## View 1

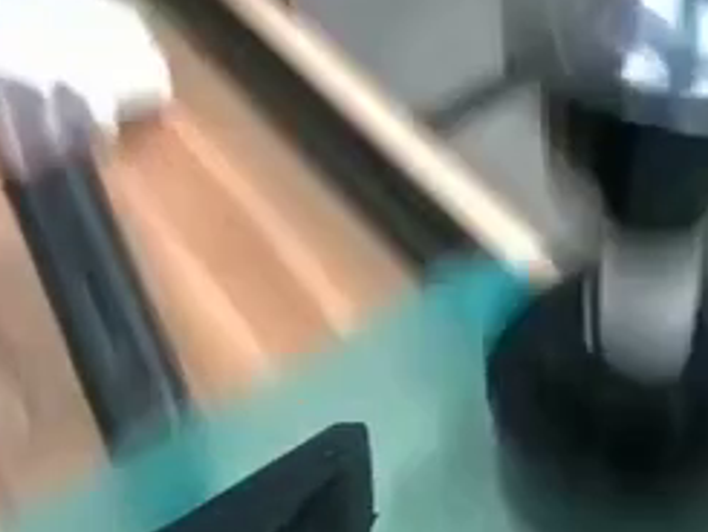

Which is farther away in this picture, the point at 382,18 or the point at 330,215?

Looks like the point at 382,18.

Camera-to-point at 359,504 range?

Close to 10 cm.

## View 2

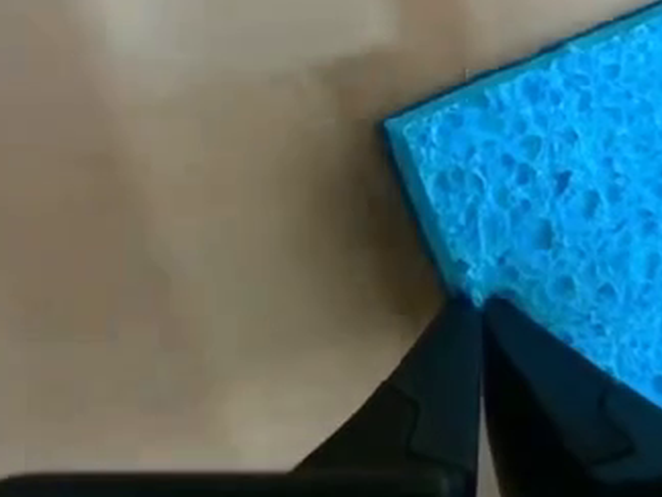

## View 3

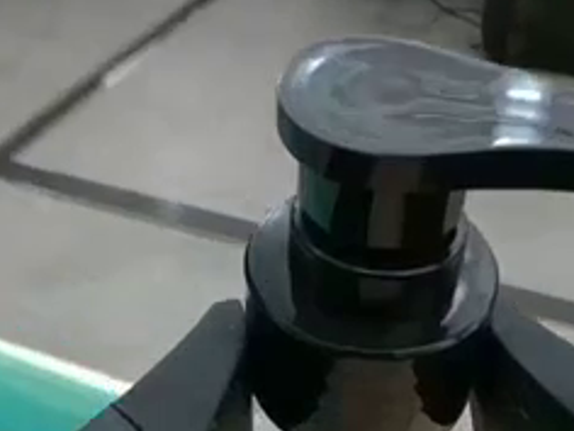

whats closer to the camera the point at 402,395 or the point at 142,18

I'd say the point at 402,395.

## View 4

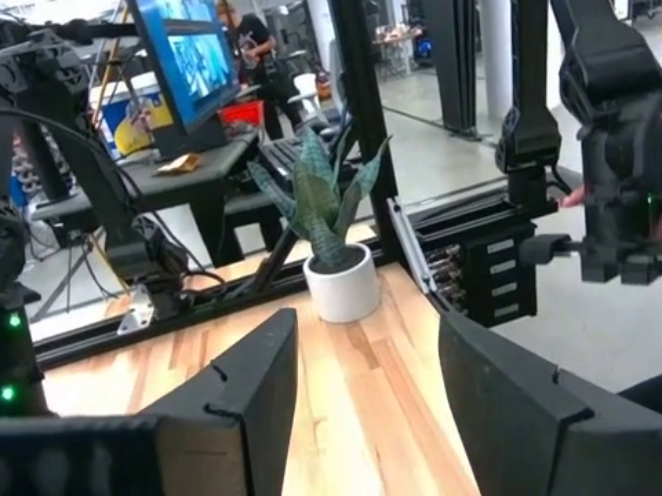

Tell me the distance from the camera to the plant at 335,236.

I'd say 54 cm.

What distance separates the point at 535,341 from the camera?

The depth is 153 cm.

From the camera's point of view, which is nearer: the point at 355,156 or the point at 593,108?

The nearer one is the point at 593,108.

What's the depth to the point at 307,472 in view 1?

9 cm from the camera.

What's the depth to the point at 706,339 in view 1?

Approximately 8 cm.

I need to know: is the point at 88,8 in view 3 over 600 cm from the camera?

No

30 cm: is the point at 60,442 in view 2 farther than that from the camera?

No

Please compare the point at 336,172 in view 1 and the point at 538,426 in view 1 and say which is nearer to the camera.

The point at 538,426 in view 1.

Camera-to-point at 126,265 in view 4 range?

I'd say 62 cm.

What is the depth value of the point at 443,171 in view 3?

Looks like 8 cm.

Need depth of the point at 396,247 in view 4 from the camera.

It's 67 cm away.

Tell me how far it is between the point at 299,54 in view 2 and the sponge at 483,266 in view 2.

Around 4 cm, point to point.

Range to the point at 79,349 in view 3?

The camera is 148 cm from the point at 79,349 in view 3.

